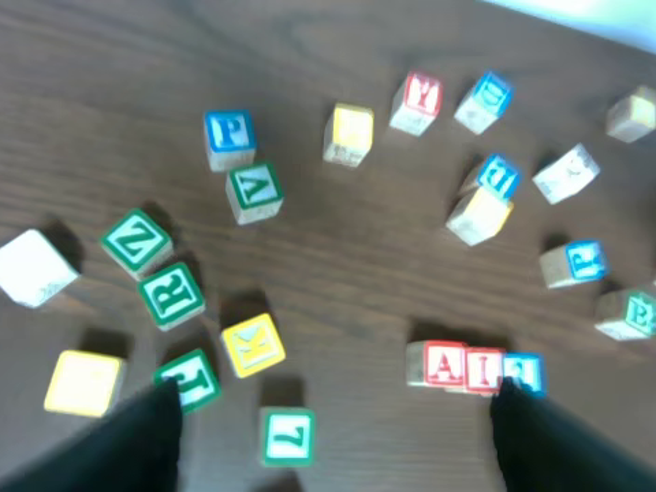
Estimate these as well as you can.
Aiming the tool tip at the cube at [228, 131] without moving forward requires seven centimetres left and one centimetre up.
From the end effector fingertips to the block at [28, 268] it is twenty-two centimetres.
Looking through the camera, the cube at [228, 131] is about twenty-nine centimetres away.
